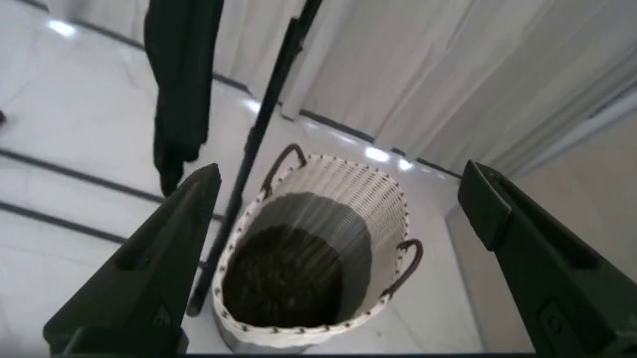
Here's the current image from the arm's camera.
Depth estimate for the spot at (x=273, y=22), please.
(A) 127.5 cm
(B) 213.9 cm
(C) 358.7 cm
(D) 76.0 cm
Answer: A
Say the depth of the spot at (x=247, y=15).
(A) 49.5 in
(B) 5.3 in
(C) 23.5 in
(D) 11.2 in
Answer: A
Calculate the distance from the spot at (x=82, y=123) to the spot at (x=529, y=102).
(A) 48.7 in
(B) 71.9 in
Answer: B
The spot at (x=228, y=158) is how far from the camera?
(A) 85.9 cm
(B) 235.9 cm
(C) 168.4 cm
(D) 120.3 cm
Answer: D
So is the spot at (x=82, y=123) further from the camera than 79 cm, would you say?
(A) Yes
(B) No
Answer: A
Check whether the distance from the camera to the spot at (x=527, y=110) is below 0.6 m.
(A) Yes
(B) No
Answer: B
